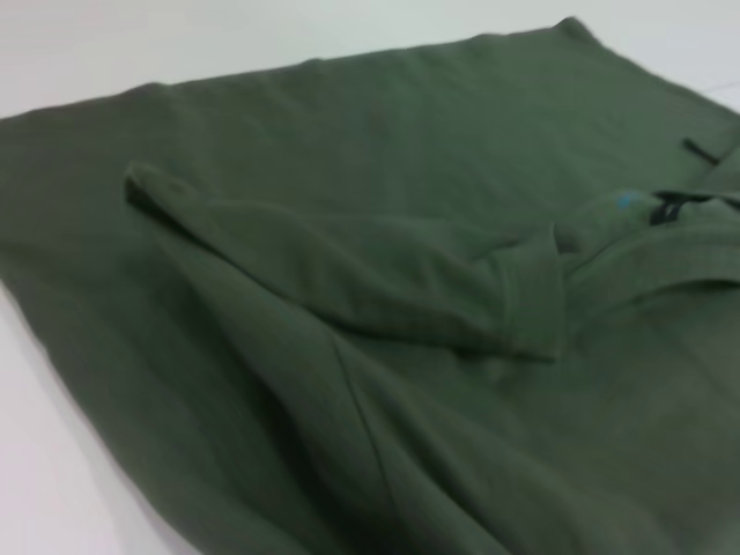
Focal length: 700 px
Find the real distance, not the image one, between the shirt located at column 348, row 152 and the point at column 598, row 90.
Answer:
0.233 m
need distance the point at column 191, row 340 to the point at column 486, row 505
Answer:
0.129 m
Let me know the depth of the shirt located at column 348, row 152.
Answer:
0.418 m
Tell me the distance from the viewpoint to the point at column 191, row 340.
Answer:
0.282 m
